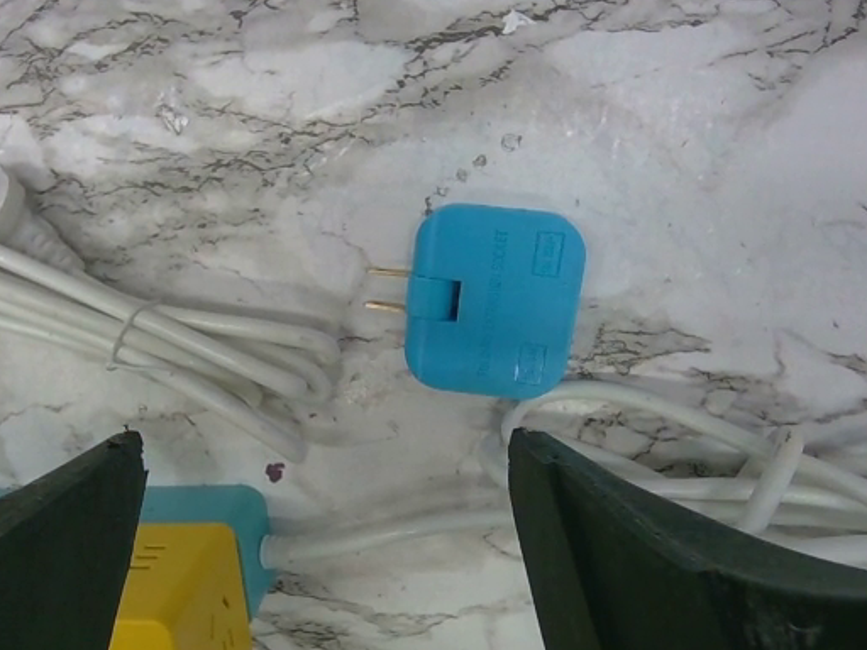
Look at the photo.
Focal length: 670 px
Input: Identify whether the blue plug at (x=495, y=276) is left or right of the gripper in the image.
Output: right
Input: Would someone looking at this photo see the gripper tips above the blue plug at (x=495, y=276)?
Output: no
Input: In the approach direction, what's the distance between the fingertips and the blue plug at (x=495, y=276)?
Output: approx. 8.4 cm
